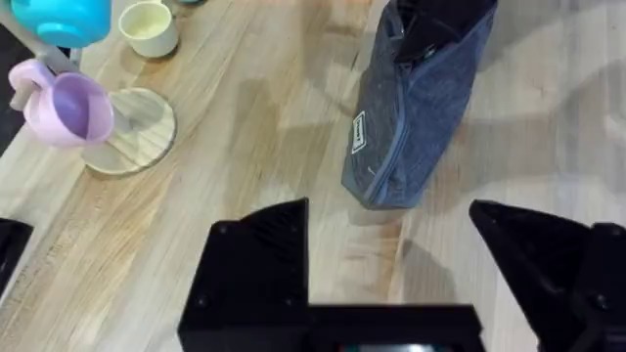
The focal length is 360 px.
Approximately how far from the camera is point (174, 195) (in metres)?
0.348

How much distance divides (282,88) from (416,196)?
186 millimetres

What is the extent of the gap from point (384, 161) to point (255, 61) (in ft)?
0.689

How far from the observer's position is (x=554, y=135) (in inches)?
14.81

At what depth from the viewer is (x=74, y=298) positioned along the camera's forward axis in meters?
0.311

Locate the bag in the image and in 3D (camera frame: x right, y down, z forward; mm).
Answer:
[411,116], at (81, -51, 287)

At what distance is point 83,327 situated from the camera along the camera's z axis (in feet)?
0.991

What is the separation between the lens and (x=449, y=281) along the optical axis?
1.045ft

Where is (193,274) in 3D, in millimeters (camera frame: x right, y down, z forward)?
(-105, 85, 319)

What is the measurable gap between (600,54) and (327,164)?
0.353m

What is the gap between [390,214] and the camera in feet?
1.120

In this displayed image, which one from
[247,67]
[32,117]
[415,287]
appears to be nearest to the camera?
[32,117]

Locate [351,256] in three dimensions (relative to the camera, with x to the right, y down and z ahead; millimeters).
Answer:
(38, 70, 326)

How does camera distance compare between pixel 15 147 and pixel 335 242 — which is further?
pixel 15 147

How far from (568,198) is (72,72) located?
452 mm

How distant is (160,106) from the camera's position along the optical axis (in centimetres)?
37.7

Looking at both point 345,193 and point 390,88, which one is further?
point 345,193

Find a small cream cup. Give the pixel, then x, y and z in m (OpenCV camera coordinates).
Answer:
(148,27), at (-0.184, -0.172, 0.405)

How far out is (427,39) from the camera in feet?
0.840
